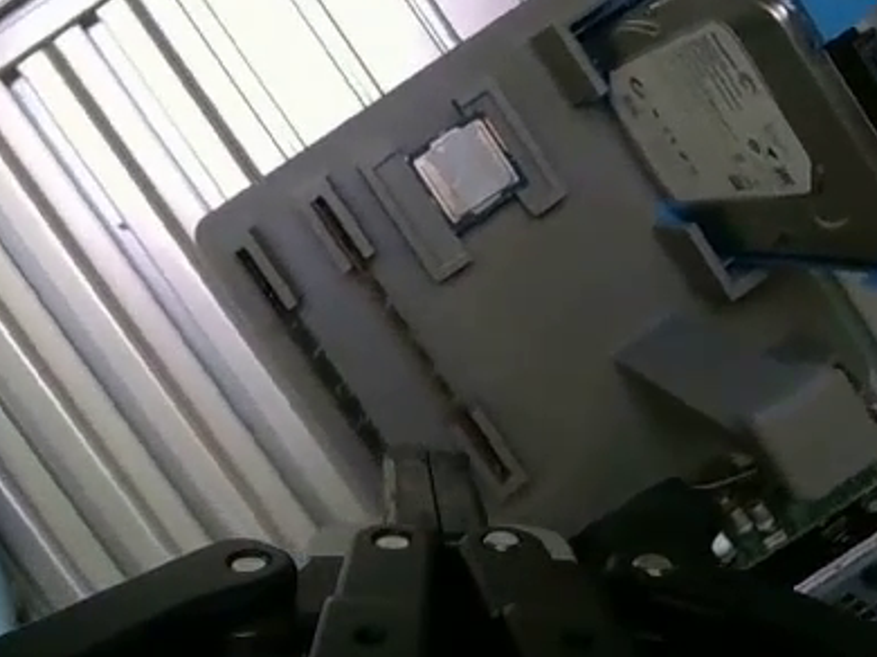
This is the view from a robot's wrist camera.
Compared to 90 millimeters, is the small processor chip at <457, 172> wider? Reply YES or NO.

NO.

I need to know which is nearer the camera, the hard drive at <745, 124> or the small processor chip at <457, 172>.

I'd say the hard drive.

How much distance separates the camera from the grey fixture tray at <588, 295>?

37.1 centimeters or so.

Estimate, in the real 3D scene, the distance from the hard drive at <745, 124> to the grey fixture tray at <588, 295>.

Looks like 11.8 centimeters.

